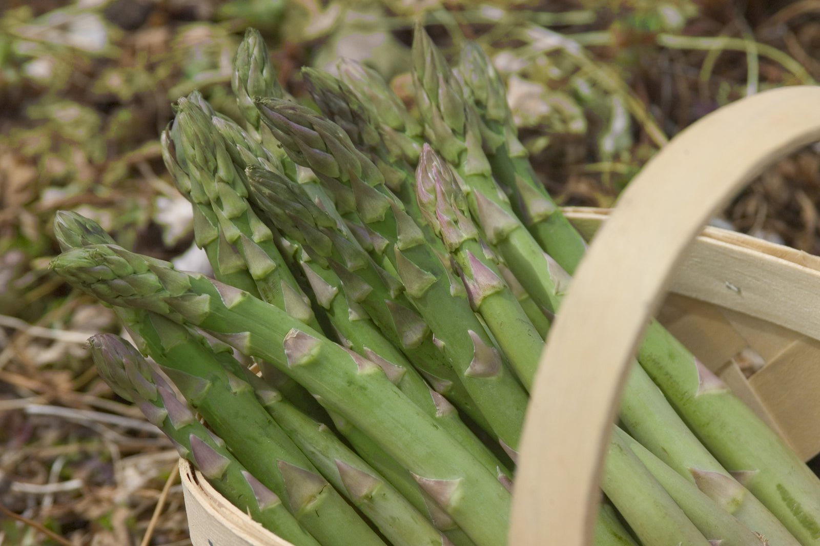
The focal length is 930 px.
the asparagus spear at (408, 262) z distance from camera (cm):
23
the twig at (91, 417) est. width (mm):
3
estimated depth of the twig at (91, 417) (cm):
39
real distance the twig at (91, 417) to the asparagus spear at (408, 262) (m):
0.21
